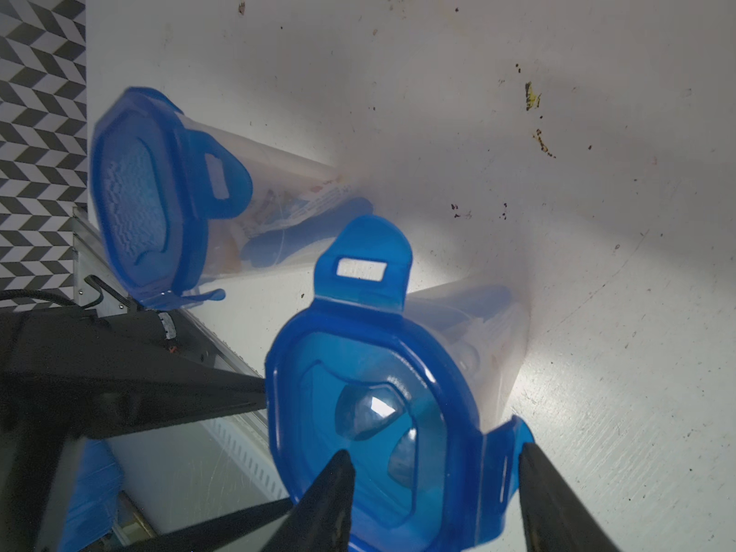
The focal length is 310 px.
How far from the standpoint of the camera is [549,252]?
0.595 ft

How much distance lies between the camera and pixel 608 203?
0.528 ft

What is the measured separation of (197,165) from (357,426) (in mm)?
119

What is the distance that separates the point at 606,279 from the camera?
16.4cm

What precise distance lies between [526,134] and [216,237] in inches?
7.20

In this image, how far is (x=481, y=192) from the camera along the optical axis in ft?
0.67

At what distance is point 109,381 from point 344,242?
0.290 ft

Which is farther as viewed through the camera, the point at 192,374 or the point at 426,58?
the point at 426,58

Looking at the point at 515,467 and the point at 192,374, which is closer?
the point at 515,467

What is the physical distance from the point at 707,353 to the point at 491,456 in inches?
6.26

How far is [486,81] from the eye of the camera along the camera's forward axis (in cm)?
19.7

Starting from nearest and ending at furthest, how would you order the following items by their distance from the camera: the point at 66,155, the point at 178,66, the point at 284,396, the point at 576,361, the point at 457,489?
the point at 457,489 < the point at 284,396 < the point at 576,361 < the point at 178,66 < the point at 66,155

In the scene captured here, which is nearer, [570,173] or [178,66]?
[570,173]

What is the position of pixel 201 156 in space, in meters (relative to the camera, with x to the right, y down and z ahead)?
(-0.068, -0.046, 0.146)

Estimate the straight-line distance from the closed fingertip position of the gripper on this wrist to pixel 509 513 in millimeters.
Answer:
187

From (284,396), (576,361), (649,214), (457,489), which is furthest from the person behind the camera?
(576,361)

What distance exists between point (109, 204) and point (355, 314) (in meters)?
0.14

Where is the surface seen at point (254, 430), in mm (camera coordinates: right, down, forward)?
(-129, 170, 380)

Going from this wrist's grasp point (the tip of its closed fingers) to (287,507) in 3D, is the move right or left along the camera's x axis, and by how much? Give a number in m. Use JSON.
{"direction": "left", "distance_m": 0.048}

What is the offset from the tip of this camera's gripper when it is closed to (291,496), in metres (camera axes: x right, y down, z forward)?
(-0.046, 0.027, 0.034)

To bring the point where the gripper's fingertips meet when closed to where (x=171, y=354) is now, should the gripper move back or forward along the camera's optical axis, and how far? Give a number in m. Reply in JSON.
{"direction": "forward", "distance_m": 0.038}

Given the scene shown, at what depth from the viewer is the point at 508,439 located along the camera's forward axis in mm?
82

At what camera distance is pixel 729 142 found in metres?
0.13

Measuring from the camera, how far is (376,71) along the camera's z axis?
0.25 metres

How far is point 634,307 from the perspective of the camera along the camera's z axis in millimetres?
156

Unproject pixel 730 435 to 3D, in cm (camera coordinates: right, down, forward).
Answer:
(19.6, 8.1, 13.3)

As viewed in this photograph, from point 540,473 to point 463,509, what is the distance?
0.081 ft
